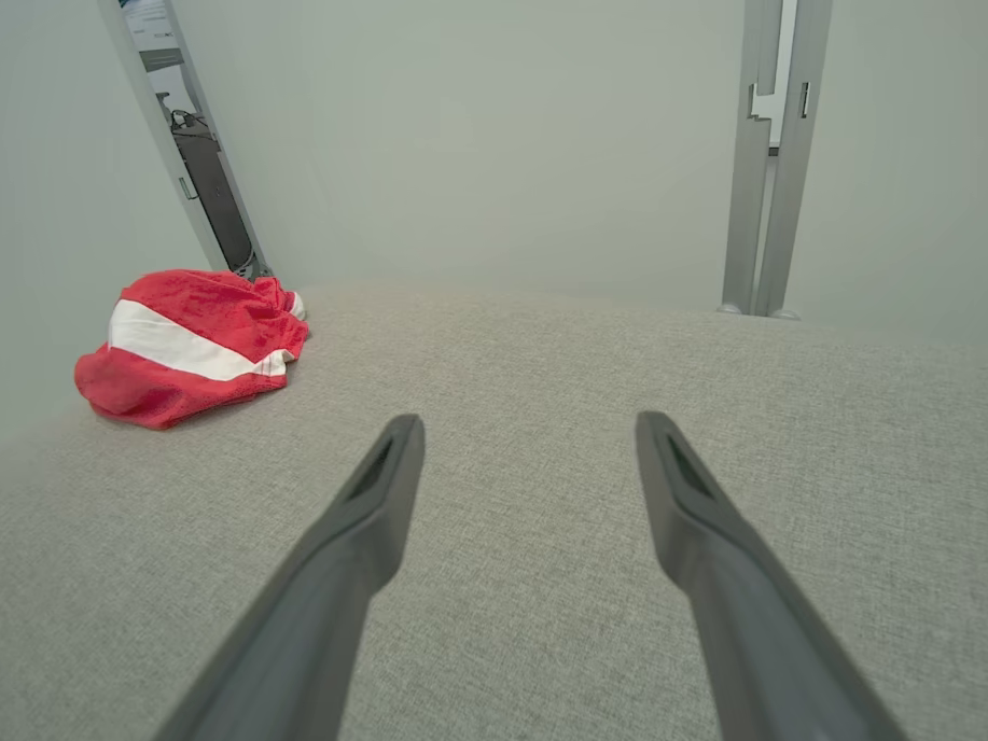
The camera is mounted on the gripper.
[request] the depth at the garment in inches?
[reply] 16.0 inches
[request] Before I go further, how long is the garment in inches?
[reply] 7.4 inches
